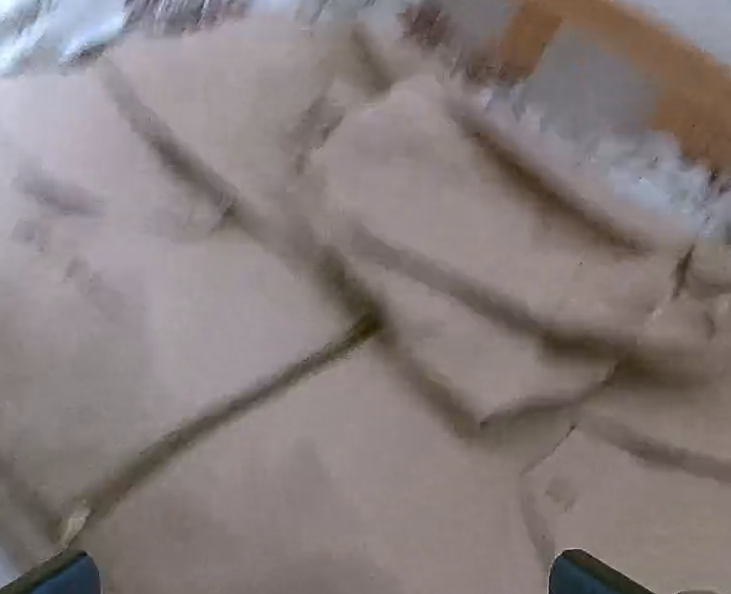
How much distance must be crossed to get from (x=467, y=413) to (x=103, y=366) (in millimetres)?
162

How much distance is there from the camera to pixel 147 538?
0.193m

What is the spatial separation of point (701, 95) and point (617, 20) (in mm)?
122

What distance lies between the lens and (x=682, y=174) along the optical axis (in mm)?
640

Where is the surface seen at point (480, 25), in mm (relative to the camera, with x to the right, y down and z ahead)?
(134, -316, 762)

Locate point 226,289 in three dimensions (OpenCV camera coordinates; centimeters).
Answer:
(-6.4, -0.4, 32.1)

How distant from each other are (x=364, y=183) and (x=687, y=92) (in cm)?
47.7

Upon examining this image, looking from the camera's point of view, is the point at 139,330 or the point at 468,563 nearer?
the point at 468,563

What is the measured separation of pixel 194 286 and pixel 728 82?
646 millimetres

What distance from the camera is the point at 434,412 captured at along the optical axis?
12.17 inches

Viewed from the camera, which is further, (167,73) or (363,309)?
(167,73)

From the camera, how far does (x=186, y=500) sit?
20.8 cm

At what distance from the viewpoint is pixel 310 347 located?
31.2 centimetres

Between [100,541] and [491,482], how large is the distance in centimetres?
16.4

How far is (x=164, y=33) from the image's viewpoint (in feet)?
1.652

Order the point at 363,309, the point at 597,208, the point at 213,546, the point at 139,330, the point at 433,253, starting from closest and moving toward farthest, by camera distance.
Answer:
the point at 213,546
the point at 139,330
the point at 363,309
the point at 433,253
the point at 597,208

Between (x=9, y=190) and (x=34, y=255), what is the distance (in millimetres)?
56

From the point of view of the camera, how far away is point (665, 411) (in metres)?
0.375

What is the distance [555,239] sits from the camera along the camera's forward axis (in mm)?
448

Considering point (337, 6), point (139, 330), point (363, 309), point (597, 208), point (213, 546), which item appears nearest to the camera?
point (213, 546)

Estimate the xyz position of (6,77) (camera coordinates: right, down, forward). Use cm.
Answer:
(-21.4, -14.0, 37.4)

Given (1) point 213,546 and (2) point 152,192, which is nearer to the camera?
(1) point 213,546

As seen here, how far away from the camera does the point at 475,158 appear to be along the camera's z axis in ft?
1.559
